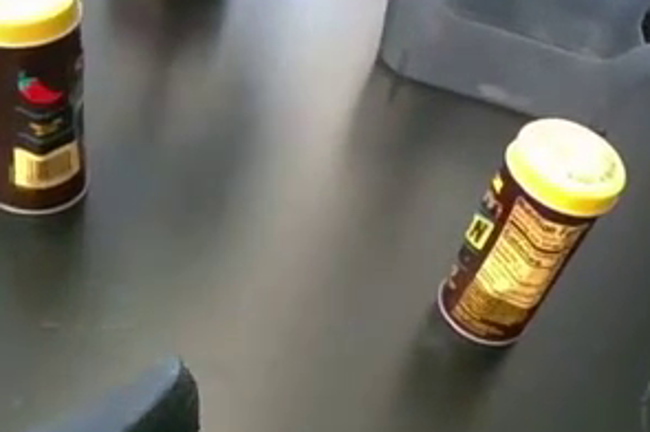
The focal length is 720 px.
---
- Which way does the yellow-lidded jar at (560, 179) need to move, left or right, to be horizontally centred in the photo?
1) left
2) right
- 1
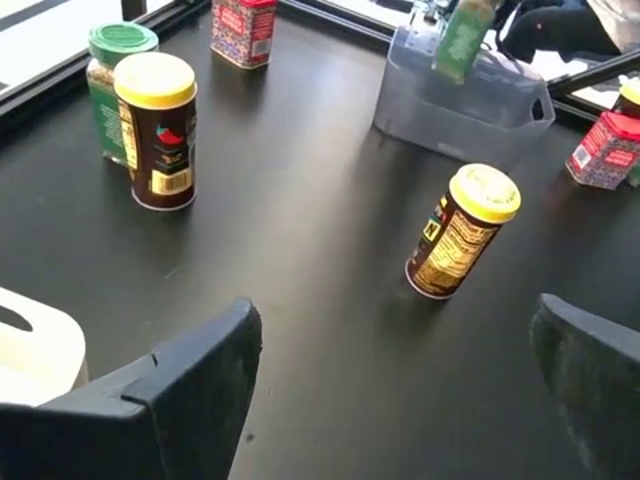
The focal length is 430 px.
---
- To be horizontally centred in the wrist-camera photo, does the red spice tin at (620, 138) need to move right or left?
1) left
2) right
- 1
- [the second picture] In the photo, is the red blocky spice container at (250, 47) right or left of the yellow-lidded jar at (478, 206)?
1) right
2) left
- 2
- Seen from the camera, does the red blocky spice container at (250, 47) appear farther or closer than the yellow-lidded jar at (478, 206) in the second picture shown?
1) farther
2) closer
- 1
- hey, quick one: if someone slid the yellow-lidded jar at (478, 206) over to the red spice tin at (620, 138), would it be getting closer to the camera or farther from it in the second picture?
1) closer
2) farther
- 2
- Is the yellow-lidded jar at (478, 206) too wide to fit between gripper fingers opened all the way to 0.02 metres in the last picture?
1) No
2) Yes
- 2
